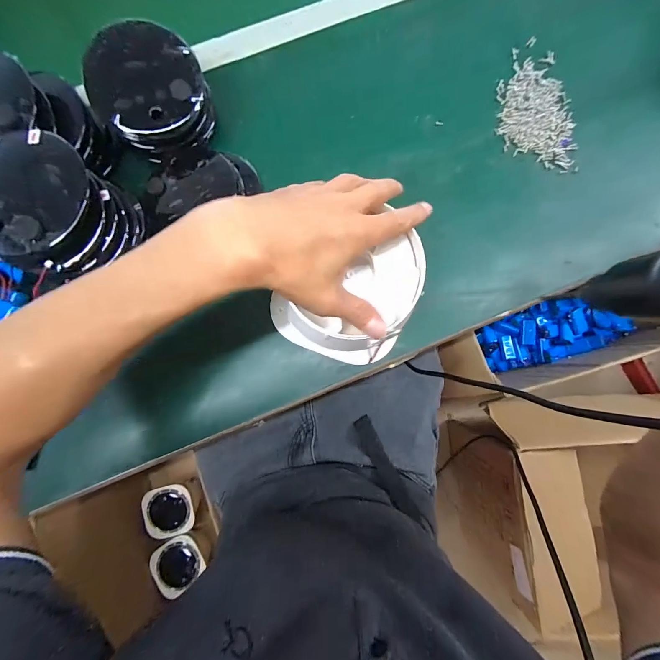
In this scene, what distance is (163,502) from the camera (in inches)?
34.75

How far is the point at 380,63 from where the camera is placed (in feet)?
1.233

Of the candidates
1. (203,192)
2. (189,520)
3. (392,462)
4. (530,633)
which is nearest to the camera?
(203,192)

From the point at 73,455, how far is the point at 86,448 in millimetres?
17

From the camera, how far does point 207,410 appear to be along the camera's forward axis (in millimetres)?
546

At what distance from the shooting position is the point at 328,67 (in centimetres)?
37.4

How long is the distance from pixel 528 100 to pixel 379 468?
50.3cm

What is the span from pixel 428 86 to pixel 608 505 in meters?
0.455

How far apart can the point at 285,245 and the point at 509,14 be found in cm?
46.0

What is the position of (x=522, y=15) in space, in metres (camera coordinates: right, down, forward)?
(0.234, -0.383, 0.391)

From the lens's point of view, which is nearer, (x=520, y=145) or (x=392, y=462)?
(x=520, y=145)

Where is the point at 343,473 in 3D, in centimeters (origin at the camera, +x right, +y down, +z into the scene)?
(1.9, 20.9, 46.7)

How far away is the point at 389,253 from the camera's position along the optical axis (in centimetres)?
27.5

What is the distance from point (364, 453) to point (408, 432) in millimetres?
76

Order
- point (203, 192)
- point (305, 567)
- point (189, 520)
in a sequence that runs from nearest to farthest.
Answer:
point (203, 192) → point (305, 567) → point (189, 520)

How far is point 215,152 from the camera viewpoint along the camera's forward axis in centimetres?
35.0

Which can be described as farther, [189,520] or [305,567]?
[189,520]

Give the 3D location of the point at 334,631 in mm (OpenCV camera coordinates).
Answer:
(6, 351, 374)

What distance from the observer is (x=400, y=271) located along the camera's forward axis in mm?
280

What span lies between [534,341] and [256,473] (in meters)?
0.797

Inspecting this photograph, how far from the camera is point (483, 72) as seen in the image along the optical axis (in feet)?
1.237

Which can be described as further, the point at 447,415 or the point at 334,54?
the point at 447,415

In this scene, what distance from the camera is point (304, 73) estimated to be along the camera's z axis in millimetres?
372
